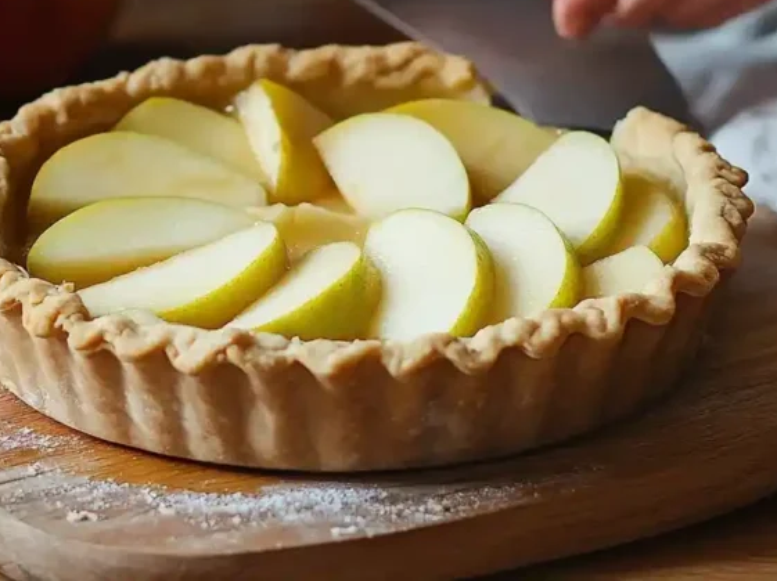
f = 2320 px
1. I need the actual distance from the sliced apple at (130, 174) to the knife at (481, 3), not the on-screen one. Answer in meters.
0.164 meters
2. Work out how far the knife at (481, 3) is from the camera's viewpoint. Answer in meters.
Roughly 0.752 meters from the viewpoint.
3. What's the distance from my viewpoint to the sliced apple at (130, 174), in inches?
I'd estimate 25.0 inches.
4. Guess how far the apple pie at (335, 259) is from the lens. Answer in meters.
Maybe 0.576 meters.
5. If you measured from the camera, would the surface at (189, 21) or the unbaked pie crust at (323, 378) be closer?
The unbaked pie crust at (323, 378) sits closer.
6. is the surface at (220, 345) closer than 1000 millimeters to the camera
Yes
